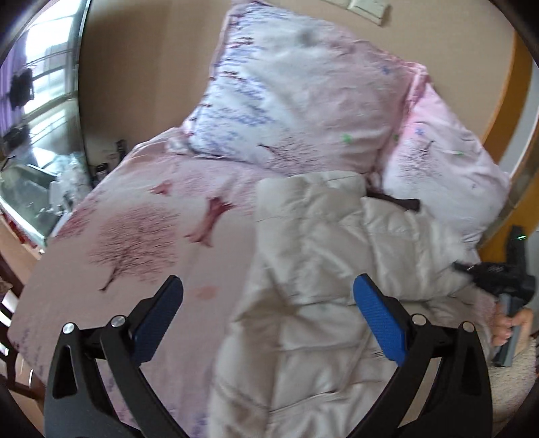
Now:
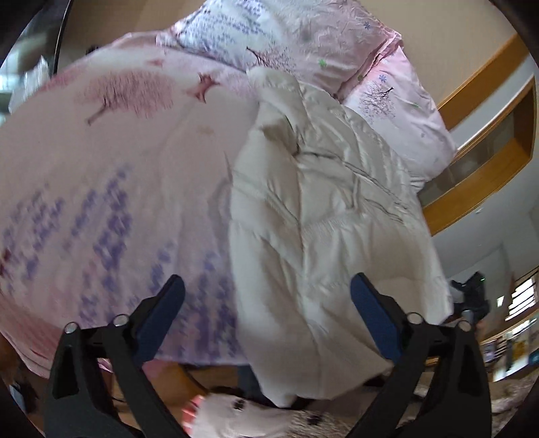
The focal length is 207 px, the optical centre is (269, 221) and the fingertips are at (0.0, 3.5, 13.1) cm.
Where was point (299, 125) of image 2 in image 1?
[289, 276]
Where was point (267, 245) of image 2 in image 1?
[230, 432]
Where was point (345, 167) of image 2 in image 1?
[353, 308]
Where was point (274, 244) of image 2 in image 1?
[236, 431]
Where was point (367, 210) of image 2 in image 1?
[366, 375]
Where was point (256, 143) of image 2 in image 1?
[233, 341]
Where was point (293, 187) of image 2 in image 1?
[266, 381]
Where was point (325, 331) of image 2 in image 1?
out of view
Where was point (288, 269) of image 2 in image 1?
out of view
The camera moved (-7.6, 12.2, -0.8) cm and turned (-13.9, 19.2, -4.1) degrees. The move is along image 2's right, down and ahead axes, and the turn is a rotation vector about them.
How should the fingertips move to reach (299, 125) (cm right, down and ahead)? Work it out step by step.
In image 1: (289, 276)
Lens distortion: too large to triangulate
Estimated depth ≈ 22.7 cm
Right of the camera ≈ 3.5 cm
Down from the camera ≈ -11.4 cm
From the fingertips = (right, down, depth) - fingertips = (3.5, -11.4, 22.7) - (0.0, 3.5, 13.1) = (3.5, -14.9, 9.6) cm
Is that point where the fingertips would close? no
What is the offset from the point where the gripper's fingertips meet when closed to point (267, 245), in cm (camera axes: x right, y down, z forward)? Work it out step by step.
In image 1: (230, 432)
Lens distortion: too large to triangulate
Estimated depth ≈ 12.8 cm
Right of the camera = (x - centre x) * depth / focal length = (267 - 269) * 12.8 / 207 = -0.1 cm
Down from the camera = (y - centre y) * depth / focal length = (245 - 221) * 12.8 / 207 = 1.5 cm
From the fingertips = (right, down, depth) - fingertips = (-0.1, 1.5, 12.8) - (0.0, 3.5, 13.1) = (-0.1, -2.0, -0.3) cm
Is that point where the fingertips would close? no
